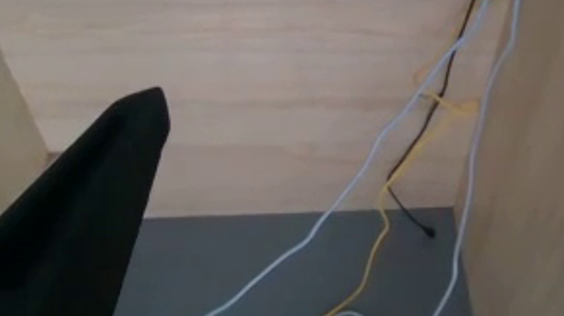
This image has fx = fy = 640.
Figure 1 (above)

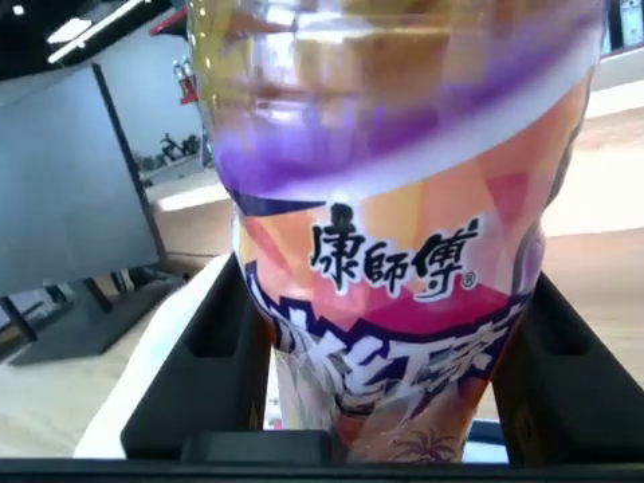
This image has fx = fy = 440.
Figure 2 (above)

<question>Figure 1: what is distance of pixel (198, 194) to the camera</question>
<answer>49.9in</answer>
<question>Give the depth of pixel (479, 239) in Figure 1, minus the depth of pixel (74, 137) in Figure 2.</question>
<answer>15.9in</answer>
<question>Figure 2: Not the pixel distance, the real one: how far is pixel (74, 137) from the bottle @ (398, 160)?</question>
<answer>28.9in</answer>
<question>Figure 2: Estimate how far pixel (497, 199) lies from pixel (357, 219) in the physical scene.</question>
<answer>0.8in</answer>
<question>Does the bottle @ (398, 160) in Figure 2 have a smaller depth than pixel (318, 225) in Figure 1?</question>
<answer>yes</answer>
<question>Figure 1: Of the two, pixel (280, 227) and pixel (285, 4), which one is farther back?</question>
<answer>pixel (280, 227)</answer>
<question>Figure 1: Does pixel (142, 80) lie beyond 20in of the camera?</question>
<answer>yes</answer>
